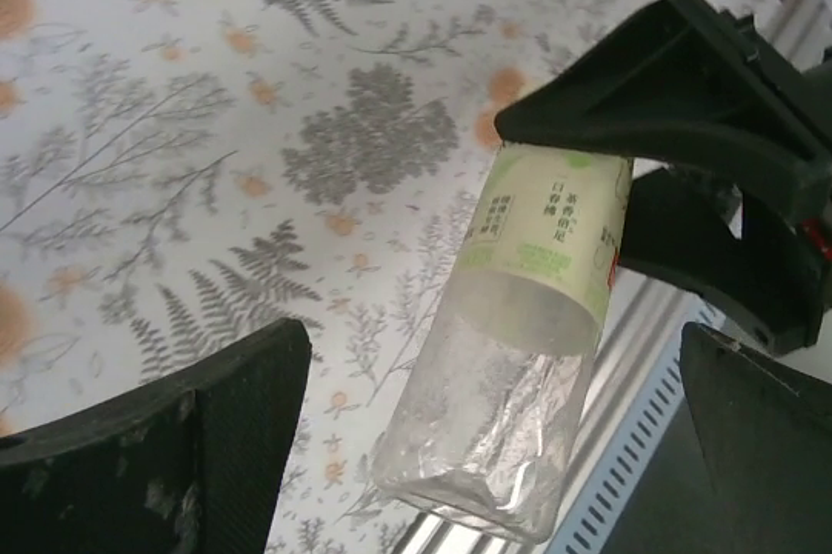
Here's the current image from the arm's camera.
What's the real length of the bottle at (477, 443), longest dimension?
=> It measures roughly 0.131 m.
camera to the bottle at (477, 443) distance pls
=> It's roughly 0.183 m from the lens.
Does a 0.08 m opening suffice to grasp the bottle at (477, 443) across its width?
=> yes
